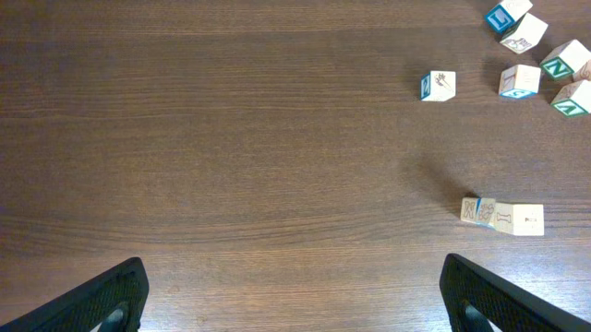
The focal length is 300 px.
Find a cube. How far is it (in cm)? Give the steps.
Location: (438, 82)
Opposite edges: (438, 71), (438, 100)
Size in the image = 100 − 71 = 29 px
Real size ≈ 3.5 cm
Distance from the camera = focal length × real size ÷ size in the image = 300 × 3.5 ÷ 29 = 36.2 cm
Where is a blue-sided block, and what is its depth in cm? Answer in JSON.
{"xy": [500, 19], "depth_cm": 38.1}
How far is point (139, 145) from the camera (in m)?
0.380
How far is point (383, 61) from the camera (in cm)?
39.2
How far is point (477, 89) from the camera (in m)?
0.393
